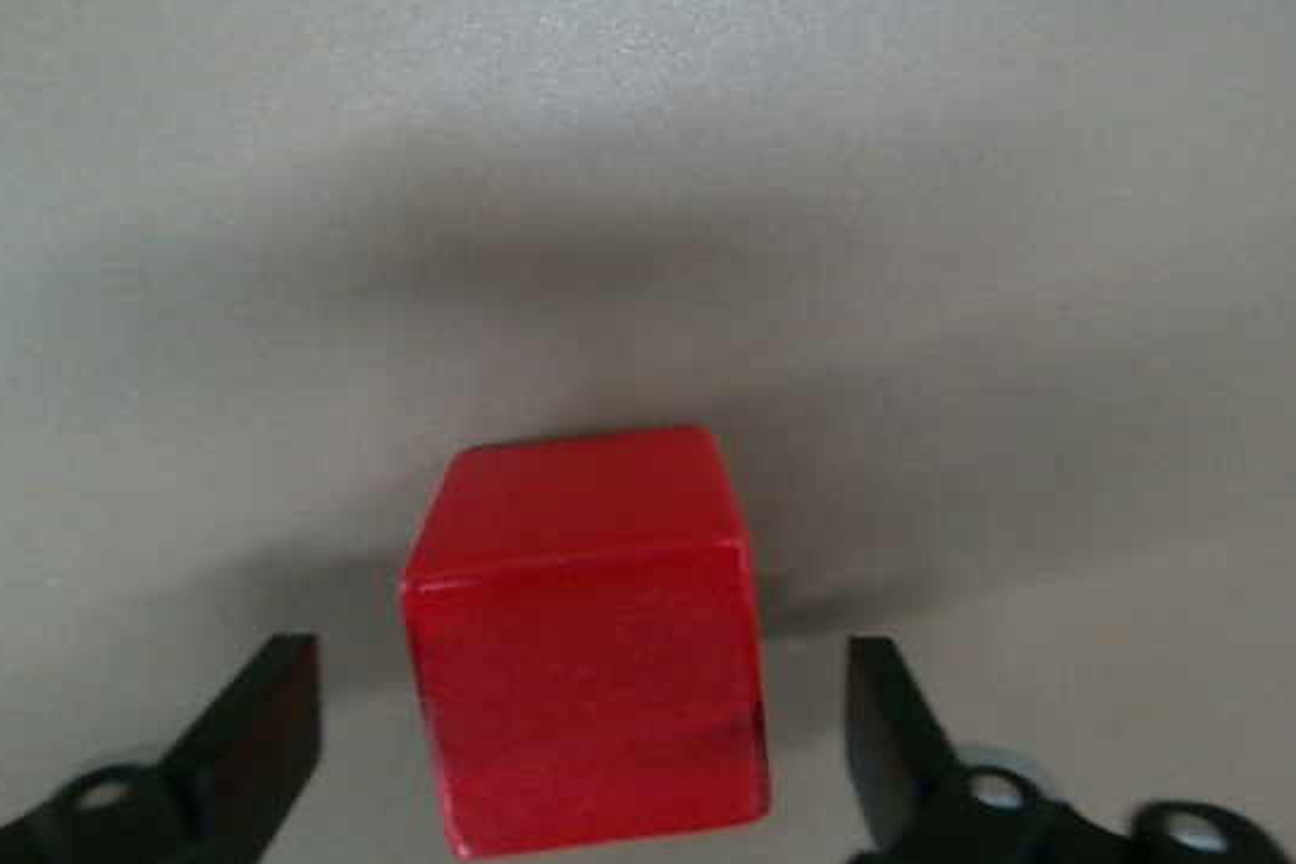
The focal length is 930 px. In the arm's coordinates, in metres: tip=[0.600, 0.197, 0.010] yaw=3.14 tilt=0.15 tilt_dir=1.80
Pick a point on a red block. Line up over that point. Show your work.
Red block: at (578, 600)
Going straight down, the gripper lands at: (584, 660)
Error right in the image ~ 0.001 m
Error up in the image ~ 0.027 m
Image right, in the arm's axes = (cos(yaw), sin(yaw)) = (cos(3.14), sin(3.14)) = (-1.000, 0.002)
Image up, in the arm's axes = (-sin(yaw), cos(yaw)) = (-0.002, -1.000)
Move = error right * image right + error up * image up = 0.001 * (-1.000, 0.002) + 0.027 * (-0.002, -1.000) = (-0.001, -0.027) m
Goal = tip + move = (0.600, 0.197) + (-0.001, -0.027) = (0.599, 0.170) m
Length of the move = sqrt((-0.001)**2 + (-0.027)**2) = 0.027 m
Lined up before the move (within 0.02 m)? 0.027 >= 0.02, so no
